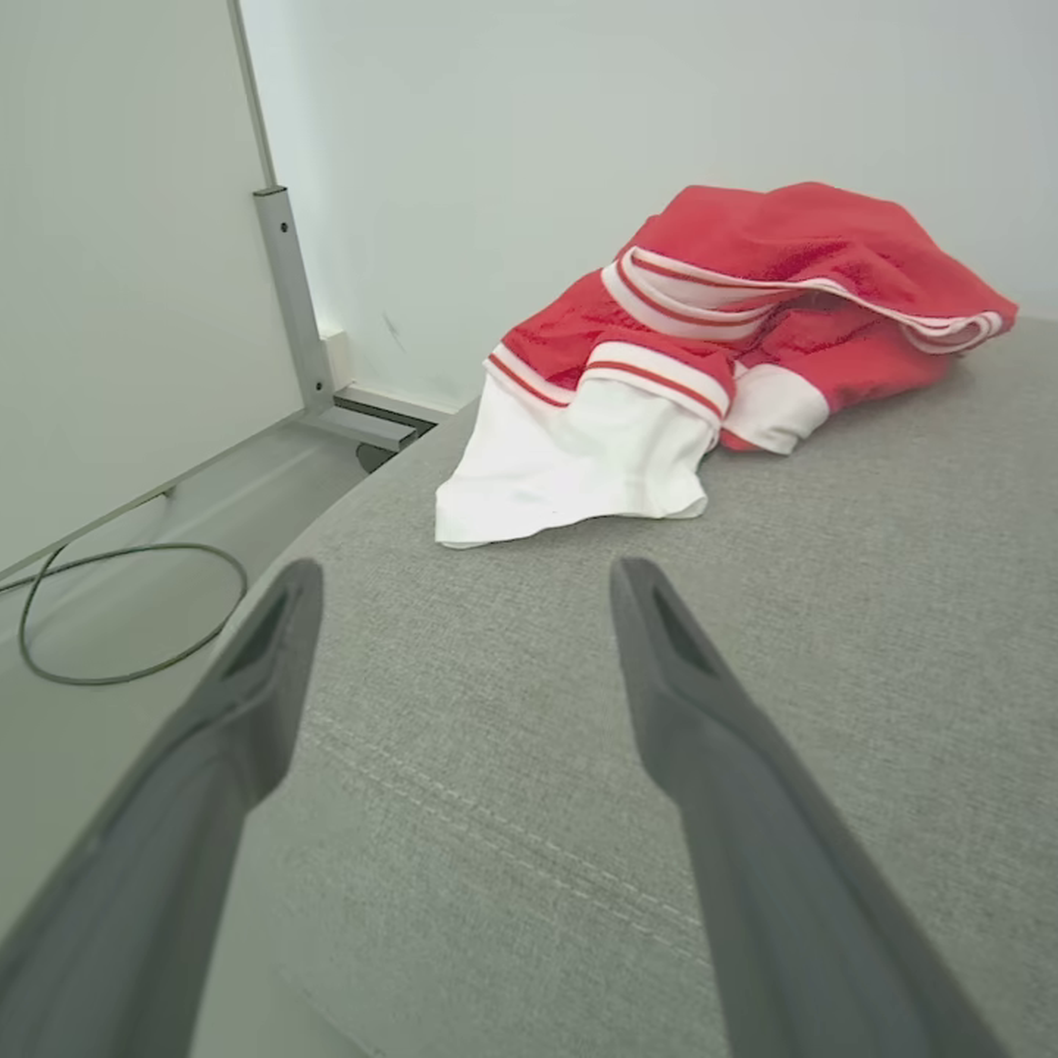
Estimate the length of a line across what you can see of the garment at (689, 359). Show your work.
True size: about 10.9 cm
Edge pixels: (626, 246), (739, 447)
Size in the image = sqrt((739 - 626)^2 + (447 - 246)^2) = 231 px
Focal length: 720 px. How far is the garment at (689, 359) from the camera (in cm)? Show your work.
Distance from the camera = focal length * true size / size in the image = 720 * 10.9 / 231 = 34.0 cm
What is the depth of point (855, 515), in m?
0.28
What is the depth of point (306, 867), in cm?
25.6
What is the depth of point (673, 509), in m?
0.29
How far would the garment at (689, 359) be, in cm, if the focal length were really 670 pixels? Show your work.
Distance from the camera = focal length * true size / size in the image = 670 * 10.9 / 231 = 31.6 cm
